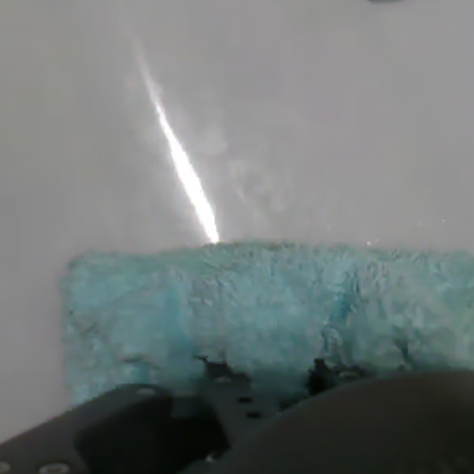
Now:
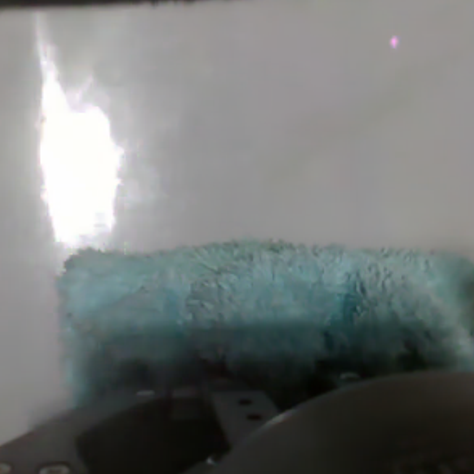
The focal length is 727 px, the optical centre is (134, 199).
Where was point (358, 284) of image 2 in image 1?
moved
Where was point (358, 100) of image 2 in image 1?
out of view
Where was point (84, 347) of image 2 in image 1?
moved
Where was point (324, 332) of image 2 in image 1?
moved
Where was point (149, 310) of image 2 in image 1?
moved
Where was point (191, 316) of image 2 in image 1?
moved
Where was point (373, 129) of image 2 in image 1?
out of view
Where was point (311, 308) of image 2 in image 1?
moved
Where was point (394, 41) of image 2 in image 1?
out of view
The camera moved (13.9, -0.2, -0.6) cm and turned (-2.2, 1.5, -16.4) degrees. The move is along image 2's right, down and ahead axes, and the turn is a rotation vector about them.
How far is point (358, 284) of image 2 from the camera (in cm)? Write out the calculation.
Match in image 1: it moved, so can't triangulate
Depth ≈ 15.8 cm
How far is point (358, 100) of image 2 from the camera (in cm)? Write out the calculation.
Match in image 1: out of view, so can't triangulate
Depth ≈ 24.5 cm
